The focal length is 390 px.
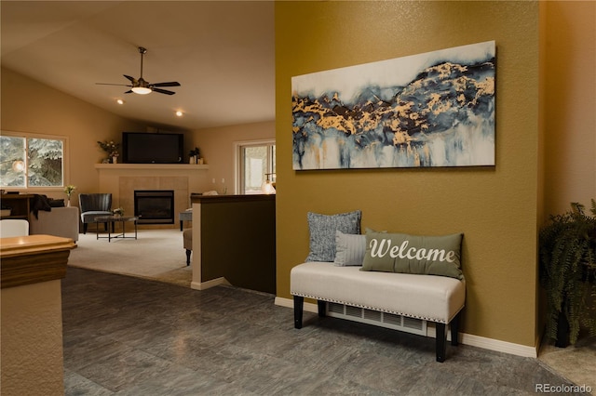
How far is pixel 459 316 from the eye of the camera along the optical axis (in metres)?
2.67

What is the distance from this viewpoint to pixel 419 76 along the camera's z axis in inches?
108

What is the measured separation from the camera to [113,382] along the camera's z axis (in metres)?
2.11

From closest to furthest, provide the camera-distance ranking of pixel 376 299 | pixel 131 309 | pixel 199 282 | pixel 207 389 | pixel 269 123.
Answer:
pixel 207 389, pixel 376 299, pixel 131 309, pixel 199 282, pixel 269 123

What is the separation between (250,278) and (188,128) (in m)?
6.99

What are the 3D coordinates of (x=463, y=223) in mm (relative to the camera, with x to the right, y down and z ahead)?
(1119, 173, 2664)

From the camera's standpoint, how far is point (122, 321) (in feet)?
10.1

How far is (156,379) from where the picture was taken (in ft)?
7.03

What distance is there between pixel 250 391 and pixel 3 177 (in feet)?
28.9

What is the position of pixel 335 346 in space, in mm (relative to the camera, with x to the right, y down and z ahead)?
(250, 986, 2613)

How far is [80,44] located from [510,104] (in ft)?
22.5

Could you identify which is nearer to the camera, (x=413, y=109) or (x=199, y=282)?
(x=413, y=109)

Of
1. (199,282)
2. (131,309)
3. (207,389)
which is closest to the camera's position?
(207,389)

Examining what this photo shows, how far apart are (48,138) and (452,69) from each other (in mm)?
9092

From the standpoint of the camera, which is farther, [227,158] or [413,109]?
[227,158]

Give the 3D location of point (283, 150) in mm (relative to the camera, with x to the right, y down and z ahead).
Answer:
(-127, -423, 3471)

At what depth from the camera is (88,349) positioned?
8.26ft

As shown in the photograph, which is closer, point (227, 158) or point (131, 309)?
point (131, 309)

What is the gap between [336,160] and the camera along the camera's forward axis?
10.3 feet

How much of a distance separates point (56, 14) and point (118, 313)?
4.81 m

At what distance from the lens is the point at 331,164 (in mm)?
3180

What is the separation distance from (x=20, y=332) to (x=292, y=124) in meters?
2.77

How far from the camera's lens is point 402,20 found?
284 centimetres
